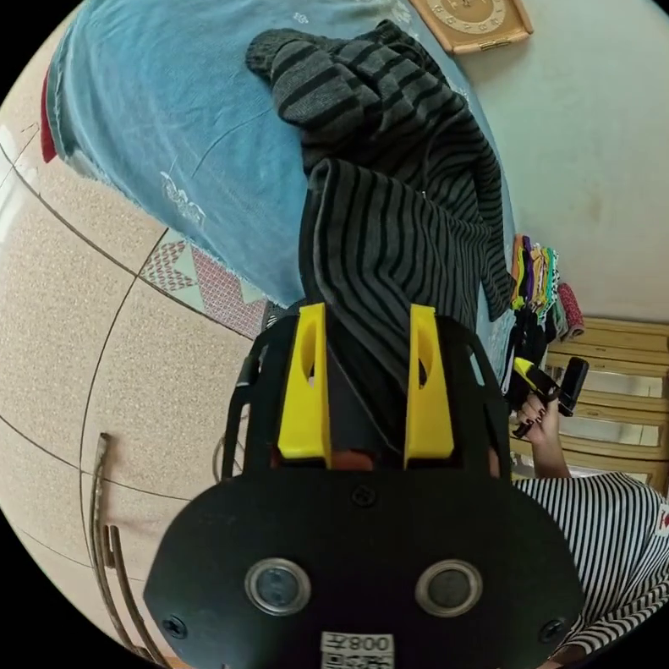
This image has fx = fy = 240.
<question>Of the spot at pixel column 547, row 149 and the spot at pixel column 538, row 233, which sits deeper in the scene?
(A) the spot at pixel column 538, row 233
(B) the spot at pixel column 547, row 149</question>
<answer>(A) the spot at pixel column 538, row 233</answer>
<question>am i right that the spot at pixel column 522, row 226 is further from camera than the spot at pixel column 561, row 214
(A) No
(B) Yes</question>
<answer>(B) Yes</answer>
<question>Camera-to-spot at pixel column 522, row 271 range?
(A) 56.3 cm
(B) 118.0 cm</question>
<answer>(B) 118.0 cm</answer>
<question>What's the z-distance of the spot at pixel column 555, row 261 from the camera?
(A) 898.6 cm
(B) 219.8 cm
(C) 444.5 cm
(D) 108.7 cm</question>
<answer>(D) 108.7 cm</answer>
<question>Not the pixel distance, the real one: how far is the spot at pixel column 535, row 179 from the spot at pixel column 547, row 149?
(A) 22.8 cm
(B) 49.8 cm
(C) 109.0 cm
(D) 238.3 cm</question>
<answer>(A) 22.8 cm</answer>
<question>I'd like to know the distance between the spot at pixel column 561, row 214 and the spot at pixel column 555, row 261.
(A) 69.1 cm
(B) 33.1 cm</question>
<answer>(B) 33.1 cm</answer>
